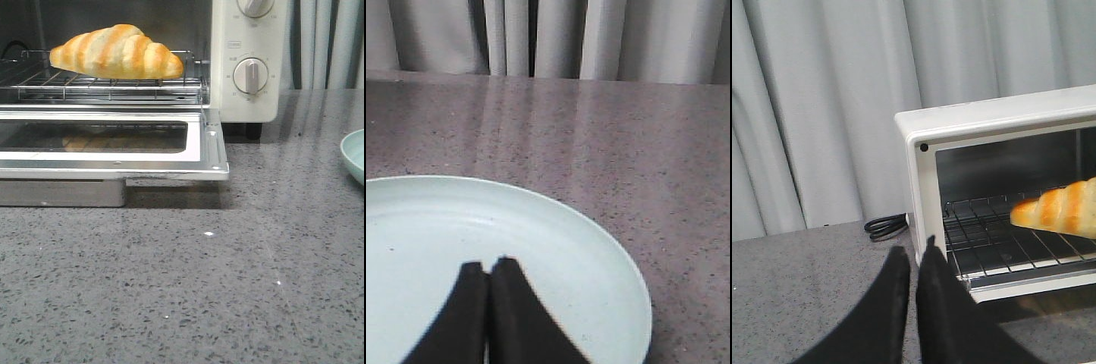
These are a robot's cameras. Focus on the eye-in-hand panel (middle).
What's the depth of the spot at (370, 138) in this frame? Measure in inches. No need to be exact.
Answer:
That's 17 inches.
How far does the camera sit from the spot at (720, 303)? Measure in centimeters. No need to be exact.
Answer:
Around 28 centimeters.
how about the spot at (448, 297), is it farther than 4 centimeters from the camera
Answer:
Yep.
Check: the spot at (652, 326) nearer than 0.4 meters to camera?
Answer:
Yep.
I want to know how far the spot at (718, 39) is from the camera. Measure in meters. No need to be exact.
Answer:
The spot at (718, 39) sits about 0.69 meters away.
